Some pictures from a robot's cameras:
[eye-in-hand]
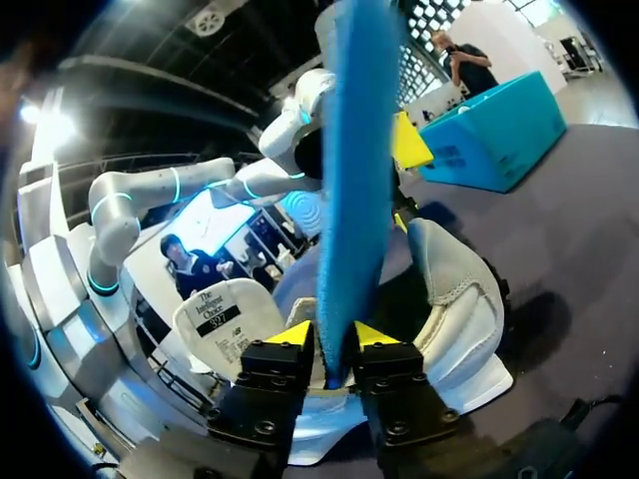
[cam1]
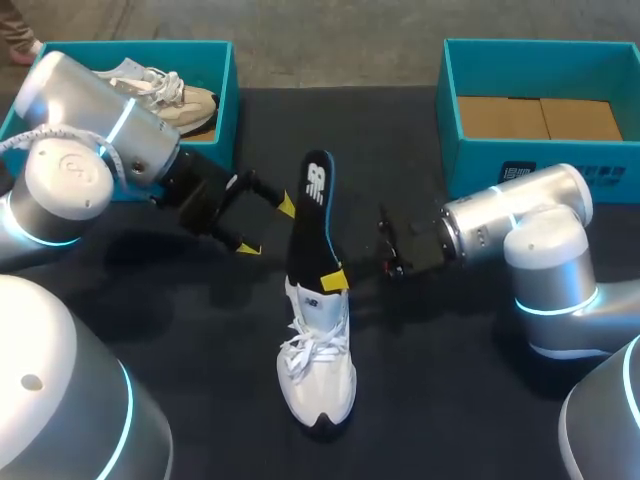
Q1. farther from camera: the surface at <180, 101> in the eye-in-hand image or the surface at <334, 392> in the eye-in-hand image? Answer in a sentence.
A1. Comparing the surface at <180, 101> in the eye-in-hand image with the surface at <334, 392> in the eye-in-hand image, the object at greater depth is the surface at <180, 101> in the eye-in-hand image.

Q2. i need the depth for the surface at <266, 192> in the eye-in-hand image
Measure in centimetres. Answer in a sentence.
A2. Seen from the camera, the surface at <266, 192> in the eye-in-hand image lies at a depth of 49.3 cm.

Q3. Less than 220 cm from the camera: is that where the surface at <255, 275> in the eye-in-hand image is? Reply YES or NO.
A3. NO

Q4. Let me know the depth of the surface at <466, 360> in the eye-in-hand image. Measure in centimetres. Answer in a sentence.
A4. The estimated depth of the surface at <466, 360> in the eye-in-hand image from the camera is 8.3 cm.

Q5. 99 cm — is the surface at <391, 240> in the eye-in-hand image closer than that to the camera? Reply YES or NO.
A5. YES

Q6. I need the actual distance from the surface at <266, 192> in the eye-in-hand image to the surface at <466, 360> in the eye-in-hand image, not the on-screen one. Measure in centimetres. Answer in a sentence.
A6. The distance of the surface at <266, 192> in the eye-in-hand image from the surface at <466, 360> in the eye-in-hand image is about 51.3 cm.

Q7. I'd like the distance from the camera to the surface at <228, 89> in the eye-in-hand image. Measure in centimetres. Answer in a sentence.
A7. The camera is separated from the surface at <228, 89> in the eye-in-hand image by 353.0 cm.

